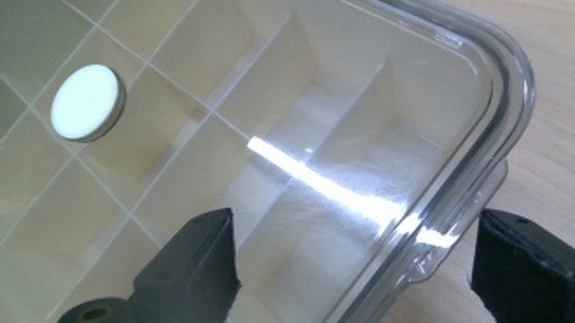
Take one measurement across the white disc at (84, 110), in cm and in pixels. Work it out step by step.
Actual span: about 3.5 cm
Edges: (70, 140), (106, 66)
Span in pixels = sqrt((106 - 70)^2 + (140 - 66)^2) = 82 px
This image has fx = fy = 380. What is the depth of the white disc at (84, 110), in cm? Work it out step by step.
Depth = focal length * actual span / span in pixels = 380 * 3.5 / 82 = 16.2 cm
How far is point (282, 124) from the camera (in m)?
0.22
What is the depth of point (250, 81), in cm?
19.1
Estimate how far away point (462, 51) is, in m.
0.12
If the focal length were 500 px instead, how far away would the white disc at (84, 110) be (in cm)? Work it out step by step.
Depth = focal length * actual span / span in pixels = 500 * 3.5 / 82 = 21.3 cm
